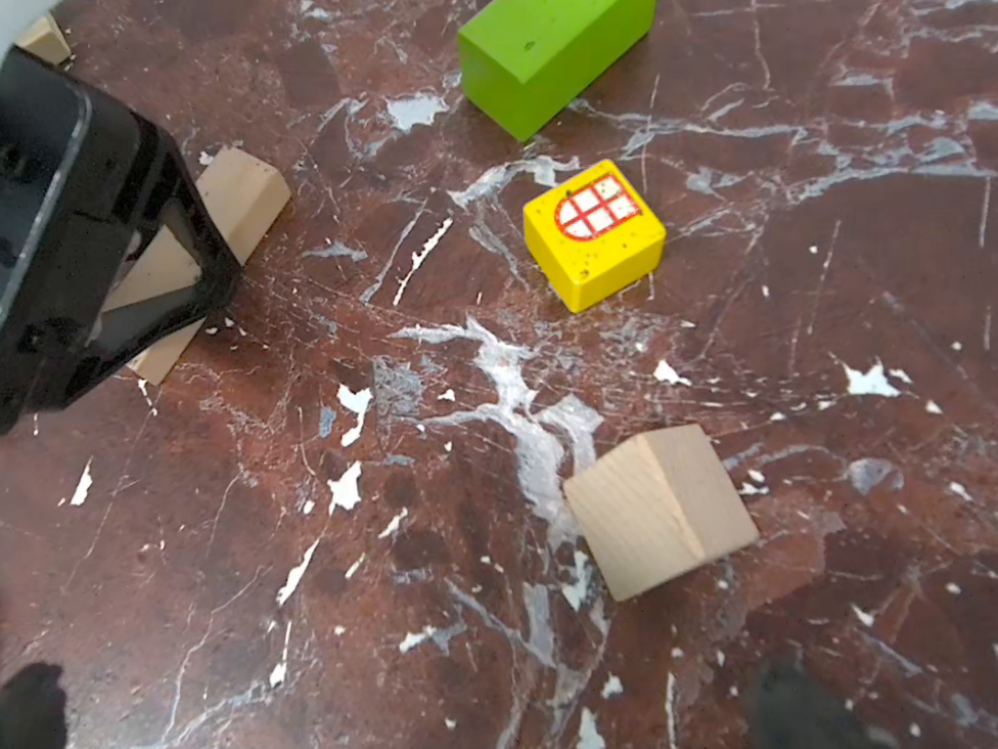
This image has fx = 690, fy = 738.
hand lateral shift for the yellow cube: 5.6 centimeters to the right.
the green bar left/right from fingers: 5.3 centimeters to the right.
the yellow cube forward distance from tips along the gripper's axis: 11.9 centimeters.
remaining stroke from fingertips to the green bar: 16.2 centimeters.
